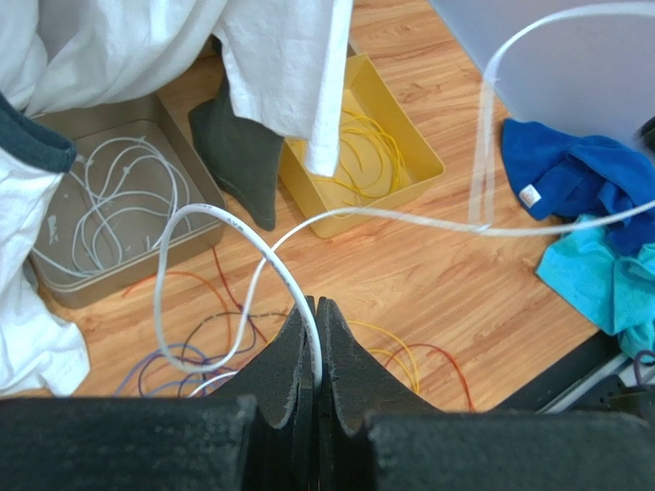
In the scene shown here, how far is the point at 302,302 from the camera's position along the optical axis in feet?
0.434

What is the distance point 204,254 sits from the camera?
53.3 centimetres

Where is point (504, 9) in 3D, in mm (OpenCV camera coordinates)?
(296, -394, 814)

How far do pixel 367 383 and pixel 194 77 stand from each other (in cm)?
62.5

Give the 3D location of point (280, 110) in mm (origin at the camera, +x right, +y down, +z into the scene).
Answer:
(-37, -106, 380)

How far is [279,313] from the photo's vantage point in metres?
0.531

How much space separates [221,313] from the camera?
51.1 cm

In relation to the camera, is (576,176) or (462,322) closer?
(462,322)

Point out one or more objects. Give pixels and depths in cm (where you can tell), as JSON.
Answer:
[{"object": "white cable", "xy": [204, 209]}, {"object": "grey tray", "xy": [131, 270], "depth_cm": 46.2}]

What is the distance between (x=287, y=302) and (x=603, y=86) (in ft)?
1.882

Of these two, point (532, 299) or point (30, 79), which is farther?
point (532, 299)

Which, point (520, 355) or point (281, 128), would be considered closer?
point (281, 128)

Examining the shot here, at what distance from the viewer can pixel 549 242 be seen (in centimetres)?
70.5

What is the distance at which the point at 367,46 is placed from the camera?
760 millimetres

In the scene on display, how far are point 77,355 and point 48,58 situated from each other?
0.287 meters

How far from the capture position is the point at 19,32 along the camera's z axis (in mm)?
435

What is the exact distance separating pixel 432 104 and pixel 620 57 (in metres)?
0.267

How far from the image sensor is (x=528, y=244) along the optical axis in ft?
2.268
